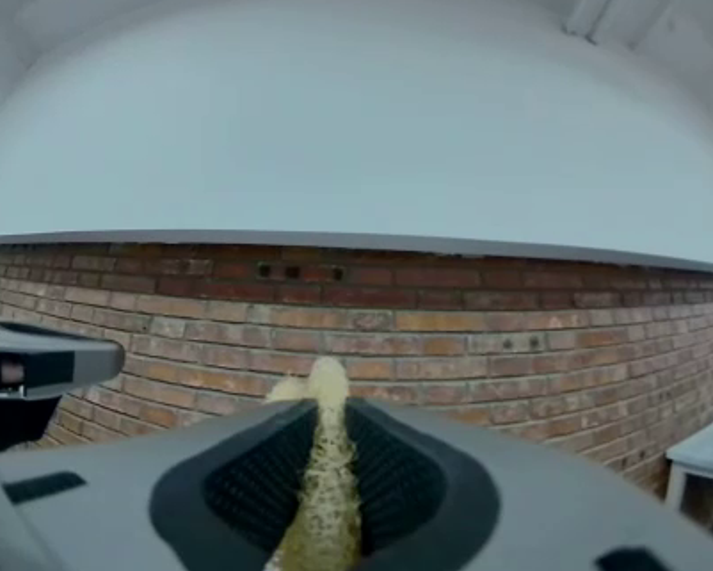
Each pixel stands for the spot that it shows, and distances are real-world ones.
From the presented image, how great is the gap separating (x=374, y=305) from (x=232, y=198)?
42.9 centimetres

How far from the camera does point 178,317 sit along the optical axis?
629 mm

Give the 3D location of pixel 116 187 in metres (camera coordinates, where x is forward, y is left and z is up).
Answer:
(0.563, 0.676, 0.267)

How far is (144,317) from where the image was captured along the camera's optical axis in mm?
622

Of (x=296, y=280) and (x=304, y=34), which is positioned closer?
(x=296, y=280)

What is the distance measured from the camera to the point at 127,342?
601 mm

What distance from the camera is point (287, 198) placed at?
0.573 metres

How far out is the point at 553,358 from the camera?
65.2cm

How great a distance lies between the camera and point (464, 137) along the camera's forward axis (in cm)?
64.5

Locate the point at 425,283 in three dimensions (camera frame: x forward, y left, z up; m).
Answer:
(0.686, -0.179, 0.003)

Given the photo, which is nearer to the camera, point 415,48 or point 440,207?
point 440,207

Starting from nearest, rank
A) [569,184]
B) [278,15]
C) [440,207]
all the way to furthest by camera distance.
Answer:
[440,207] < [569,184] < [278,15]

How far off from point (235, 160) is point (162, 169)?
0.718ft

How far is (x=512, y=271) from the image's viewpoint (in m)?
0.705

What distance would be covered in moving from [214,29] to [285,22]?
31.7cm

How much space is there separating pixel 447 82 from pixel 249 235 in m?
0.762

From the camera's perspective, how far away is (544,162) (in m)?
0.646
